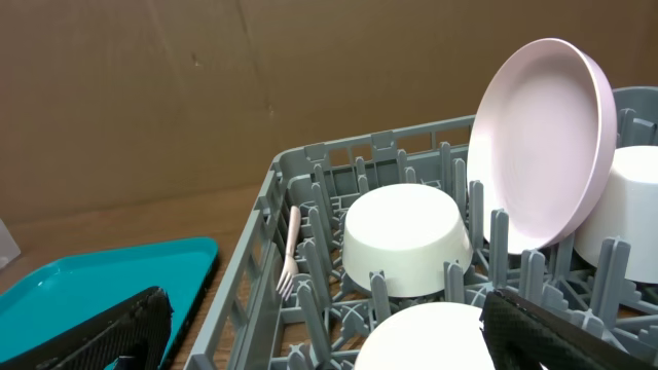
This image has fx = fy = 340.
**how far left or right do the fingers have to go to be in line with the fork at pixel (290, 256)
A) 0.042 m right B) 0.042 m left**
B

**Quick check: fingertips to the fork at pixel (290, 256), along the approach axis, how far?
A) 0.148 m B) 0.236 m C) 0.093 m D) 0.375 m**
B

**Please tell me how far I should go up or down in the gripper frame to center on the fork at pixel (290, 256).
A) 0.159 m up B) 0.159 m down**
B

